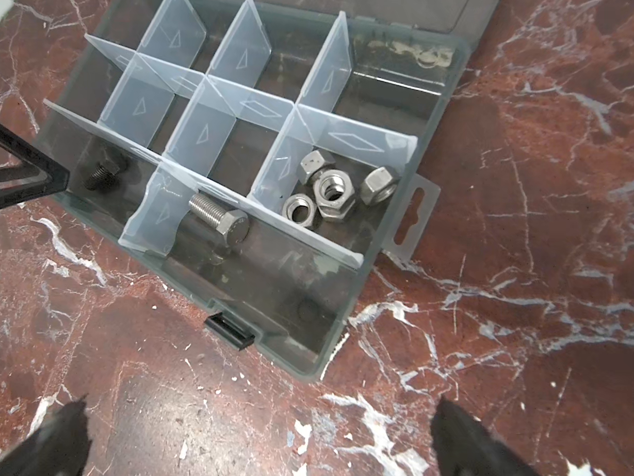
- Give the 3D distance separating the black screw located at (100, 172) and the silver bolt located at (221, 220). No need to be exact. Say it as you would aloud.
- Fourteen centimetres.
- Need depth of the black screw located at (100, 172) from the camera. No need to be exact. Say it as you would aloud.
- Twenty-nine centimetres.
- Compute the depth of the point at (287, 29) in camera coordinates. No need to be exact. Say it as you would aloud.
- Twenty-six centimetres.
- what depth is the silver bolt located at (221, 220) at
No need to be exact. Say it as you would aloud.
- Twenty-five centimetres.
